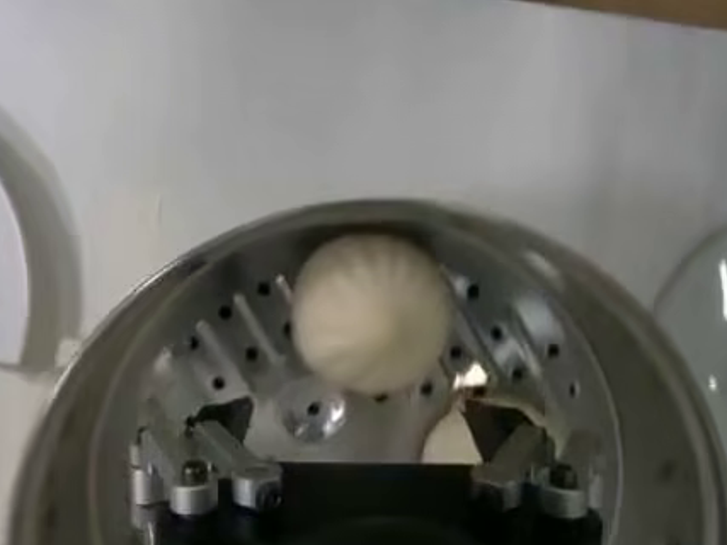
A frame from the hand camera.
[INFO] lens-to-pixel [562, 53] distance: 0.44 m
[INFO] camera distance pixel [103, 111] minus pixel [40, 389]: 0.18 m
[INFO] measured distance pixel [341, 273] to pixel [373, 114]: 0.22 m
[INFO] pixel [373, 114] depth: 0.43 m
